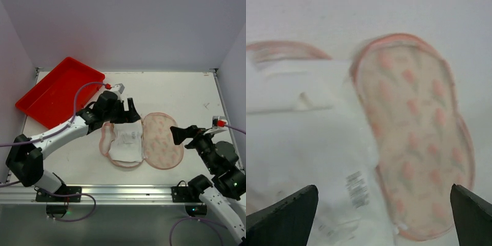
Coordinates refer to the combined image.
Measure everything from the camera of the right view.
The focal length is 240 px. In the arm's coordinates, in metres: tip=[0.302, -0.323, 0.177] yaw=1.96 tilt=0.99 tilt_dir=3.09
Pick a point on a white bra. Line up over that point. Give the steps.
White bra: pixel (280, 141)
Spot straight below the gripper: (332, 175)
Offset right in the picture ≈ -0.046 m
Offset up in the picture ≈ 0.032 m
Picture right, in the arm's axes = (cos(yaw), sin(yaw)) = (cos(1.96), sin(1.96)) = (-0.379, 0.925)
Picture up, in the arm's axes = (-sin(yaw), cos(yaw)) = (-0.925, -0.379)
Move = offset right × picture right + offset up × picture up = -0.046 × (-0.379, 0.925) + 0.032 × (-0.925, -0.379) = (-0.012, -0.055) m
Goal = tip + move = (0.302, -0.323) + (-0.012, -0.055) = (0.290, -0.378) m
Distance to move = √((-0.012)² + (-0.055)²) = 0.056 m
Lined up before moving (within 0.02 m)? 0.056 ≥ 0.02, so no
